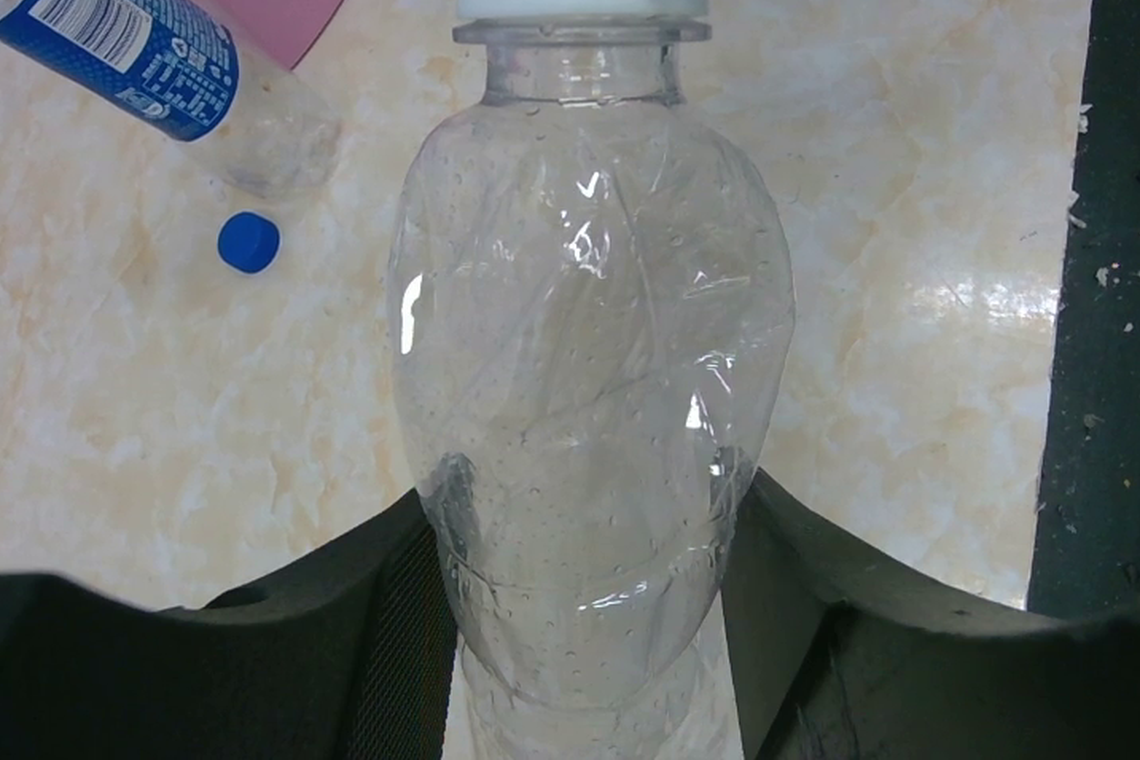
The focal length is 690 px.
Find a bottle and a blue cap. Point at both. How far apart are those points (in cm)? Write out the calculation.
Bottle: pixel (137, 47), depth ≈ 25.5 cm
Blue cap: pixel (250, 235), depth ≈ 34.7 cm
Difference across the image ≈ 5.2 cm
Depth difference = 34.7 − 25.5 = 9.2 cm
Total distance = √(difference across the image² + depth difference²) = √(5.2² + 9.2²) = 10.6 cm
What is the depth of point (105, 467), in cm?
36.2
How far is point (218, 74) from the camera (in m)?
0.284
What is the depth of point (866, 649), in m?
0.070
